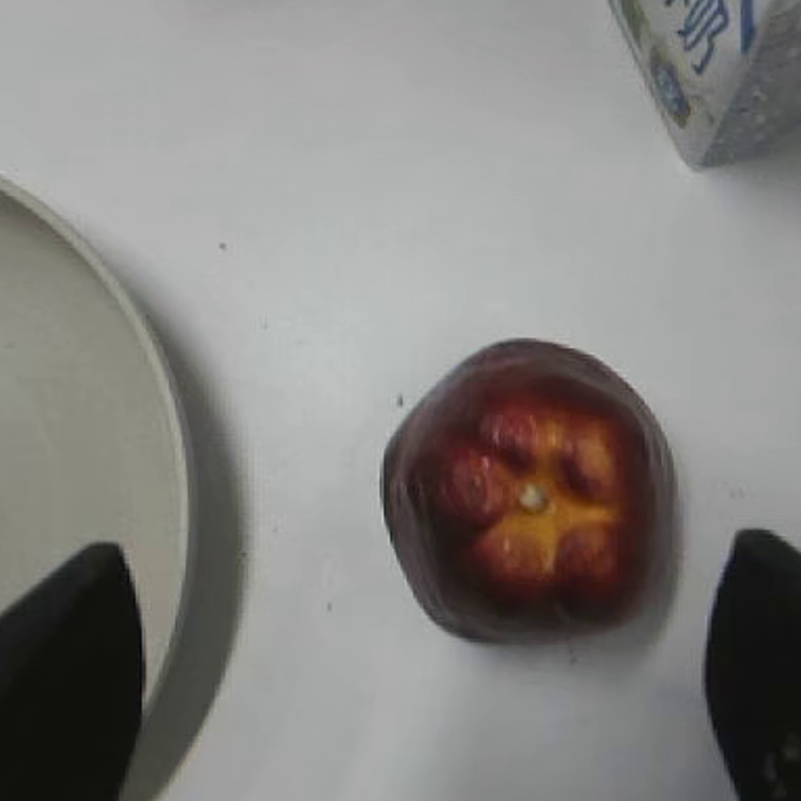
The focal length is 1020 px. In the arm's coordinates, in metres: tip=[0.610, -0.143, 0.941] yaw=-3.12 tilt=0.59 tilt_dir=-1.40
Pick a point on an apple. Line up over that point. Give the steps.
Apple: pixel (535, 491)
Where the gripper would land: (465, 602)
Gap right in the picture ~ 0.014 m
Gap up in the picture ~ 0.022 m
Picture right, in the arm's axes = (cos(yaw), sin(yaw)) = (cos(-3.12), sin(-3.12)) = (-1.000, -0.022)
Picture up, in the arm's axes = (-sin(yaw), cos(yaw)) = (0.022, -1.000)
Move = gap right * picture right + gap up * picture up = 0.014 * (-1.000, -0.022) + 0.022 * (0.022, -1.000) = (-0.014, -0.022) m
New position = tip + move = (0.610, -0.143) + (-0.014, -0.022) = (0.596, -0.165) m
Length of the move = sqrt((-0.014)**2 + (-0.022)**2) = 0.026 m
Lined up before moving (within 0.02 m)? 0.026 >= 0.02, so no
